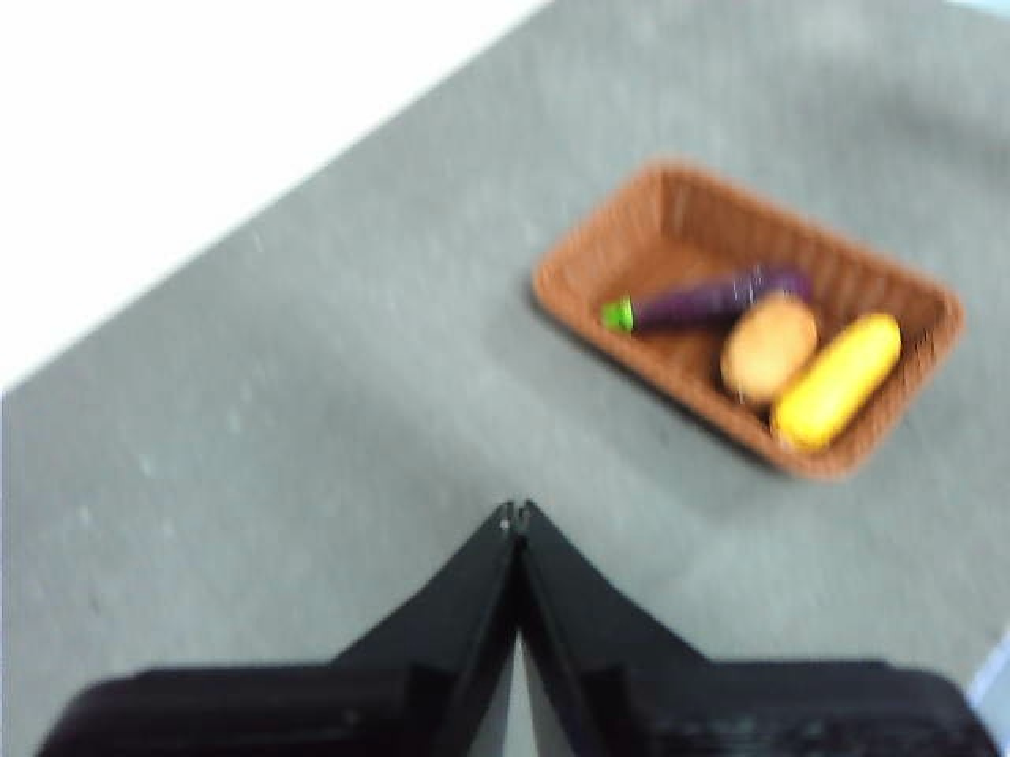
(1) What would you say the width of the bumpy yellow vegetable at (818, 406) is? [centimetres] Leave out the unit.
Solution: 4.7
